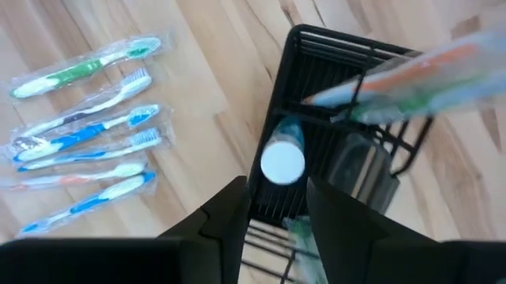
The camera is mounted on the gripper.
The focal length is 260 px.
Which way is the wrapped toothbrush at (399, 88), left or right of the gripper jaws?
right
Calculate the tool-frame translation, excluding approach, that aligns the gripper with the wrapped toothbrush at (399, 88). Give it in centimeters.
right by 5.2 and up by 3.9
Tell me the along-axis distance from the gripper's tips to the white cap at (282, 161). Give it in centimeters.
2.3
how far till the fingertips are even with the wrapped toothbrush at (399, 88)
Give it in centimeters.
1.5
